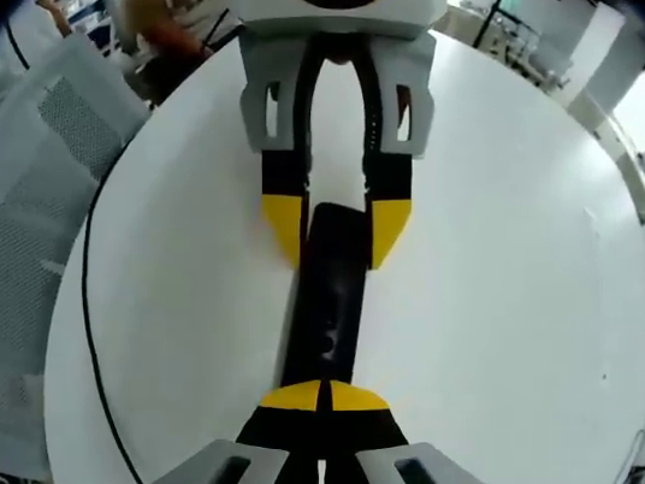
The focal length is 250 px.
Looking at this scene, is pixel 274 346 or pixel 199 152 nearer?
pixel 274 346

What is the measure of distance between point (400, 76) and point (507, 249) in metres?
0.168

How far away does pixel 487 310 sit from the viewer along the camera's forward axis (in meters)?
0.155

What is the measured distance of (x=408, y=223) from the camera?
17.6 centimetres

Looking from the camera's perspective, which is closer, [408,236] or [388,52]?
[388,52]

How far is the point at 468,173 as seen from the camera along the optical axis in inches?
8.04

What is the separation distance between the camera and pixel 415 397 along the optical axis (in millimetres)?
129

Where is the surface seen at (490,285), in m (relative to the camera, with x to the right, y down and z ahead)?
(0.129, 0.032, 0.163)

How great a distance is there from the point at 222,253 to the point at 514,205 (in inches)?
10.33

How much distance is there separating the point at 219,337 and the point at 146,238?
94mm

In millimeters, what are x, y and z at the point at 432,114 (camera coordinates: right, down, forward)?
(53, -62, 104)

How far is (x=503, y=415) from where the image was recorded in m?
0.122

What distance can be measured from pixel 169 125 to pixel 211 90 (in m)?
0.064

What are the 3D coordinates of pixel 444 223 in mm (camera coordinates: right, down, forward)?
(94, -15, 180)

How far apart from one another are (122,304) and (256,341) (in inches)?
4.18

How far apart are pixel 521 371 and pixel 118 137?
0.436 m

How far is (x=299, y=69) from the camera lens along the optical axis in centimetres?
9.8

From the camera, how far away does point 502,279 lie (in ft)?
0.543

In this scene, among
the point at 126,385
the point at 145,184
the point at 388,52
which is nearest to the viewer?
the point at 388,52

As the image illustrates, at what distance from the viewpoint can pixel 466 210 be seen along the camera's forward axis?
0.613 feet

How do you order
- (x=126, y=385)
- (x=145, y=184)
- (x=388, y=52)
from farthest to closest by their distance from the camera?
(x=145, y=184)
(x=126, y=385)
(x=388, y=52)

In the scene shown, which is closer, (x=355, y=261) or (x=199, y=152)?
(x=355, y=261)

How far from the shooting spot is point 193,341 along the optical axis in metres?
0.134
